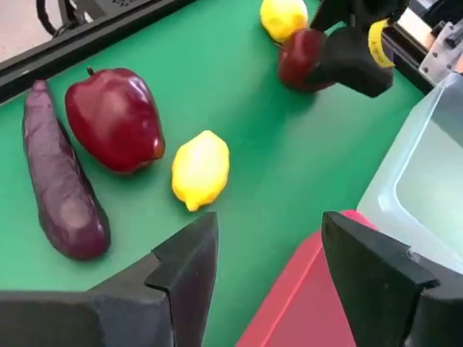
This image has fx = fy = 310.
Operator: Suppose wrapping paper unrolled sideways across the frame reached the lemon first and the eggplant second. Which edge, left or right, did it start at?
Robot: right
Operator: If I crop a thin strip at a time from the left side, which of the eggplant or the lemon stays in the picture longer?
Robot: the lemon
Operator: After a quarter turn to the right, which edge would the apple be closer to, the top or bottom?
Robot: top
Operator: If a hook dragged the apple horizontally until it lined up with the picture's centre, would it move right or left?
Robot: right
